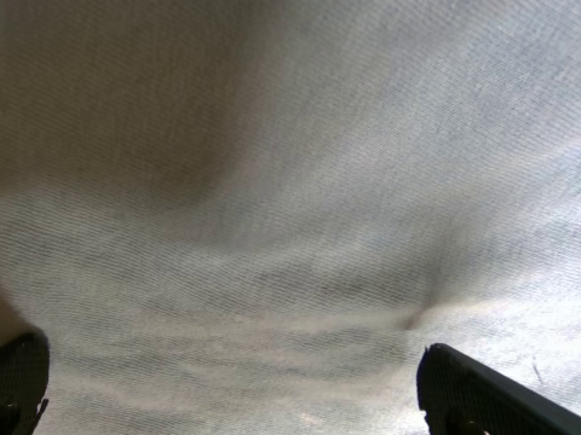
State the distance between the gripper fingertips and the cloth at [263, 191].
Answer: 42 mm
